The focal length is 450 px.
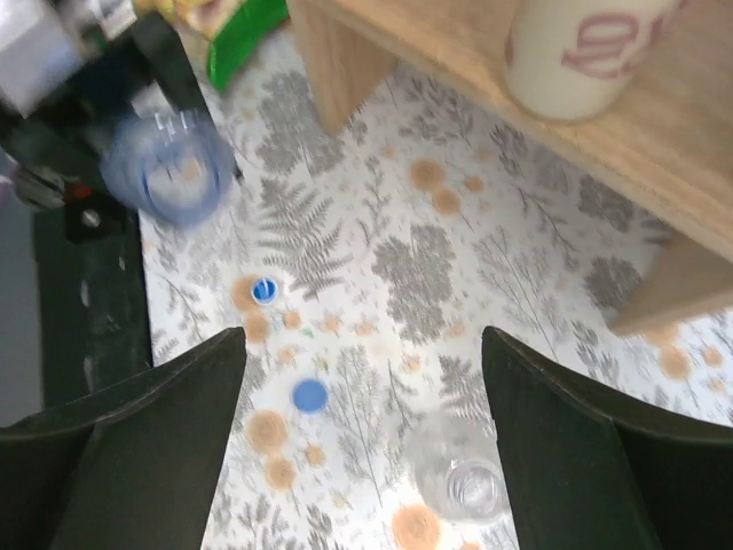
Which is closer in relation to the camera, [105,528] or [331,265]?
[105,528]

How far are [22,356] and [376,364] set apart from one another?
39.2cm

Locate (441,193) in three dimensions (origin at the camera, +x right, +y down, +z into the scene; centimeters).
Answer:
(8.4, -9.8, 50.6)

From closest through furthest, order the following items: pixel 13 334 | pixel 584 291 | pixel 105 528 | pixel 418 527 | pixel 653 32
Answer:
pixel 105 528, pixel 653 32, pixel 418 527, pixel 584 291, pixel 13 334

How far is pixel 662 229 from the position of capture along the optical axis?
47.8cm

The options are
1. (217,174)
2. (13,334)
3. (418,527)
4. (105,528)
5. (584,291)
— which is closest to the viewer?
(105,528)

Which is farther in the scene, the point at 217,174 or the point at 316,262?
the point at 316,262

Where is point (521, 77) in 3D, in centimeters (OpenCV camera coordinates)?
(9.2, -12.1, 26.6)

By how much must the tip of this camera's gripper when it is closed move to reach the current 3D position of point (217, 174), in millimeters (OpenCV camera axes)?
(-89, -82, 120)

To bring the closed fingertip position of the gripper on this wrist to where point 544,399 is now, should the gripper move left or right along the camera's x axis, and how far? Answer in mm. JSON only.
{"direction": "right", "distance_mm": 40}

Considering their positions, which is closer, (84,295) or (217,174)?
(217,174)

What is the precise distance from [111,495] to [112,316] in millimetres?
491

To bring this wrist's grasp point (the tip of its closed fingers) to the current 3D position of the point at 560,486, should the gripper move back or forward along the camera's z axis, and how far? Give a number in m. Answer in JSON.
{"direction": "back", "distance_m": 0.060}

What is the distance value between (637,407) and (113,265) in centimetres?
55.2

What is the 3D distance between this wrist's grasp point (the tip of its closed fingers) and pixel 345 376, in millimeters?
324

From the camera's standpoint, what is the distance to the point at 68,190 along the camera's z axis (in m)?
0.533

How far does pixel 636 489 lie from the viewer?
0.064m

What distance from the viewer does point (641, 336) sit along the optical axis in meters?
0.452

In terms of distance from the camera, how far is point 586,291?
467mm

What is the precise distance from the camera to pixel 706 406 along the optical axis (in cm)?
43.2

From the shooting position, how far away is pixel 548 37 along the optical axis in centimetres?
22.9

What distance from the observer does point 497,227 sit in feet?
1.611

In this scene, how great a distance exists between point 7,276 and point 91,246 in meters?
0.103

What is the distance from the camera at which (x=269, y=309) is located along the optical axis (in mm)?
485

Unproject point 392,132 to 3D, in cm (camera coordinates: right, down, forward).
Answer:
(3.0, -17.4, 52.9)

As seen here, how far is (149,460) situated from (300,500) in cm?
39.5

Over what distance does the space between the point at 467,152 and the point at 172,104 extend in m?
0.337
